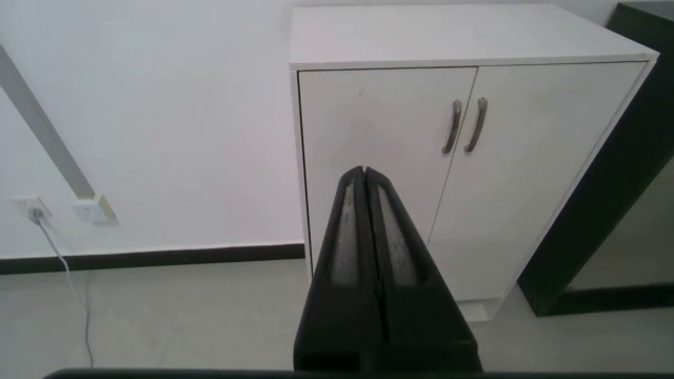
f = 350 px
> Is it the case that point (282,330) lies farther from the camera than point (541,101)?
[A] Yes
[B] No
A
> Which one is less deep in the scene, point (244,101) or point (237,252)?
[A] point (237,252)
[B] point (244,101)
B
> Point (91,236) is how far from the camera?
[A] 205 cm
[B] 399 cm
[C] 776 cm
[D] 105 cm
D
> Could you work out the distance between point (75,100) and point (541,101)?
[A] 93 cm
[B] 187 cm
A
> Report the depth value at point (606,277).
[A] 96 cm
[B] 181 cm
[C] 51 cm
A
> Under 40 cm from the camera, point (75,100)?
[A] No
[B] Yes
A
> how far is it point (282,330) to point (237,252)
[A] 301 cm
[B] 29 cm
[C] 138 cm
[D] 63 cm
B
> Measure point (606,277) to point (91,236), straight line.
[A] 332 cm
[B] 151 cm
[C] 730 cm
B
